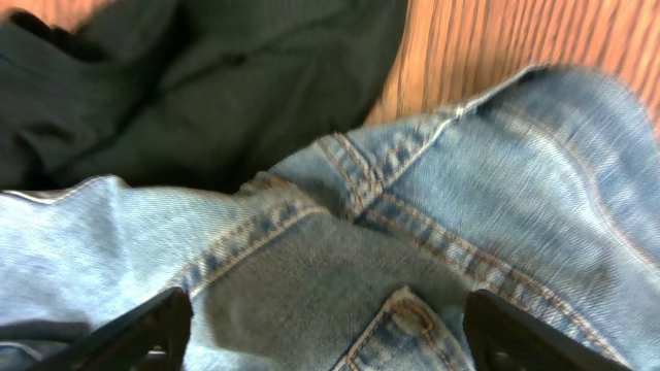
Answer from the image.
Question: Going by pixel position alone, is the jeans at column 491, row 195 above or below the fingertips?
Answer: The jeans at column 491, row 195 appears above the fingertips in the picture.

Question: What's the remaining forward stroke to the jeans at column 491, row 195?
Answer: I'd say 2.6 cm.

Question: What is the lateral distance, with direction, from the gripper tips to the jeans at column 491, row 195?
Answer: That's 5.4 cm right.

